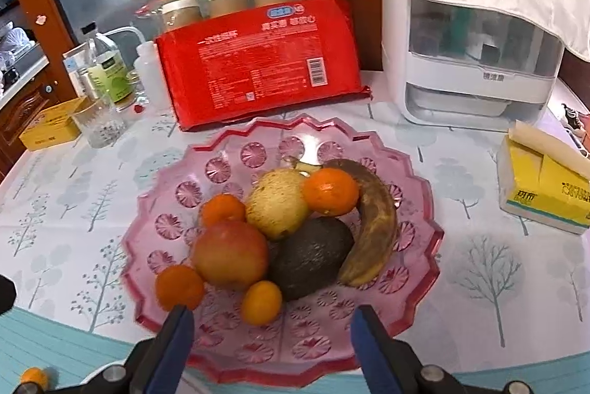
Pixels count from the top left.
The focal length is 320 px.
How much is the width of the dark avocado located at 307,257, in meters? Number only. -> 0.055
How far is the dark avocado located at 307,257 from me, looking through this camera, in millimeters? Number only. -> 256
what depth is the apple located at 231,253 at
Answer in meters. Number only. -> 0.254
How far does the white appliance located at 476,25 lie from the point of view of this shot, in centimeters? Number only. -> 26.6
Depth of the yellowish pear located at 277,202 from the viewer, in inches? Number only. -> 10.9
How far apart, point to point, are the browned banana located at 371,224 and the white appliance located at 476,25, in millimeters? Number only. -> 294
